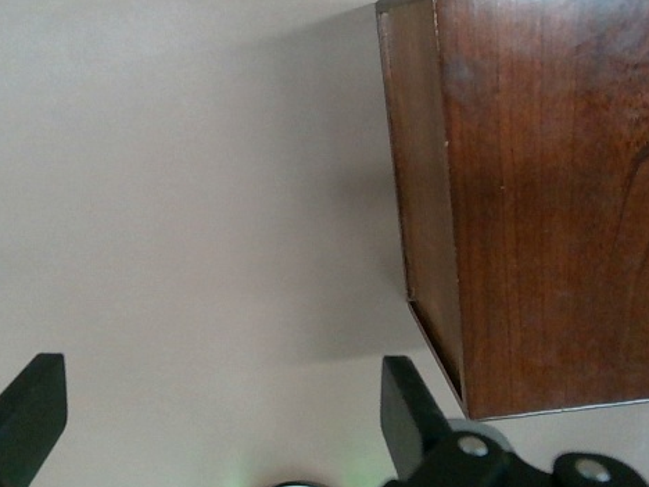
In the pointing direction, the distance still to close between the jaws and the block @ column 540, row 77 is 0.21m.
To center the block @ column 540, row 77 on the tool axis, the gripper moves 0.20m to the right and 0.12m up.
